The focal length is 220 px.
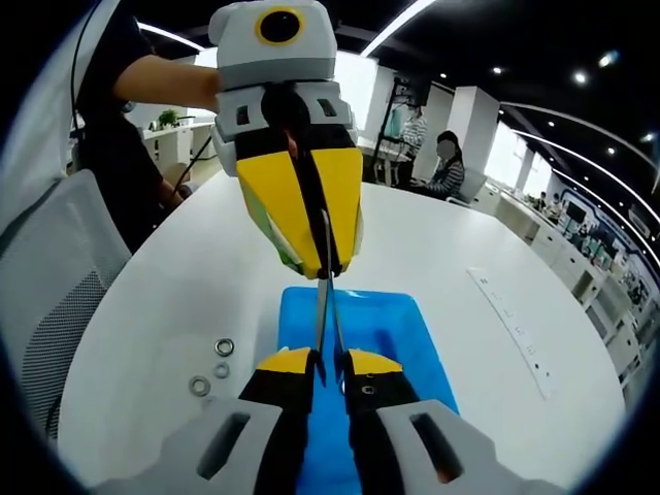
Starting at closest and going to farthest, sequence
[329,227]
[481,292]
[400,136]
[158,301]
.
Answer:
[329,227] → [158,301] → [481,292] → [400,136]

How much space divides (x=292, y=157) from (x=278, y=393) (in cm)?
8.9

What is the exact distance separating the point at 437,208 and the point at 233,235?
0.621m

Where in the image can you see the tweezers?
[321, 322]

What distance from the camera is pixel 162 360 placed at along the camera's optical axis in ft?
0.438

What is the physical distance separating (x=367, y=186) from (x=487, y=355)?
1.953ft

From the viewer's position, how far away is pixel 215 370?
14.6cm

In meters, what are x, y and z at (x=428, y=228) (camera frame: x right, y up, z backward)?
(0.236, 0.057, -0.491)

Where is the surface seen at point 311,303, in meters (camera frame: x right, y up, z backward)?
(-0.017, -0.044, -0.184)

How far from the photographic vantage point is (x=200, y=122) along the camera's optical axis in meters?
3.270

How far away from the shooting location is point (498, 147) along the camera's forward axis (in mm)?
3467

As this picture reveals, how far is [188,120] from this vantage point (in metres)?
2.977

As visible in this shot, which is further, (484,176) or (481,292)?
(484,176)

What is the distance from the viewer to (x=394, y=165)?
214.2 centimetres

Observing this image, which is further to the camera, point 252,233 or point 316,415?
point 252,233

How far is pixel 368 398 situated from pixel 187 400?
0.152 meters

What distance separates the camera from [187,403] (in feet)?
0.369

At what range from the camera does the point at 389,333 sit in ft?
0.683
